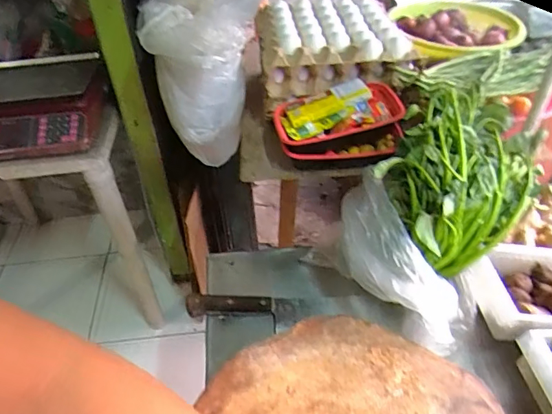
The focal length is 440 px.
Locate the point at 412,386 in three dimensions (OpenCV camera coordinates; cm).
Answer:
(16.7, 22.0, 55.0)

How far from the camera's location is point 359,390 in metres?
0.546

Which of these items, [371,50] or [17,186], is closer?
[371,50]

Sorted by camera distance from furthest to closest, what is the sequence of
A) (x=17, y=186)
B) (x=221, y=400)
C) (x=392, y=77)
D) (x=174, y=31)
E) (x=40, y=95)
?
(x=17, y=186) → (x=40, y=95) → (x=392, y=77) → (x=174, y=31) → (x=221, y=400)

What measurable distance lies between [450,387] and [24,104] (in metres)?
1.056

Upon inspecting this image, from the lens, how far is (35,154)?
0.972m

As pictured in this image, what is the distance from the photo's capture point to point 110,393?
1.047 ft

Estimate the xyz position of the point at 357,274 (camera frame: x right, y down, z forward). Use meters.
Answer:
(0.123, 0.102, 0.672)

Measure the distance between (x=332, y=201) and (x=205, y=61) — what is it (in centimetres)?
123.9

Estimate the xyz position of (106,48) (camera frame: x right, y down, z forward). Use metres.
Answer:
(-0.391, -0.367, 1.016)

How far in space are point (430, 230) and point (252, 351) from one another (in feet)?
0.934

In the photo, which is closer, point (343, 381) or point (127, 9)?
point (343, 381)

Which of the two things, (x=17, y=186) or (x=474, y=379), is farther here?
(x=17, y=186)

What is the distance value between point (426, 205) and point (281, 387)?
0.309 m

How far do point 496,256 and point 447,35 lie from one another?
61.0 centimetres

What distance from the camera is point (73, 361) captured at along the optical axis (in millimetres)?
311

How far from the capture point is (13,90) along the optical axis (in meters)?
1.177

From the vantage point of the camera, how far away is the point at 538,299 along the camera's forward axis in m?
0.648

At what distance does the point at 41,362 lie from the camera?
0.970 feet

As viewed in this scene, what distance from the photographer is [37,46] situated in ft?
4.393

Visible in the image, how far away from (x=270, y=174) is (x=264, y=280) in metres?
0.188

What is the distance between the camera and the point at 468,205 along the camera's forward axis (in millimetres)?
612

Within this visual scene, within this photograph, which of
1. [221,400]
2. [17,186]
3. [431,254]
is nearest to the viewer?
[221,400]
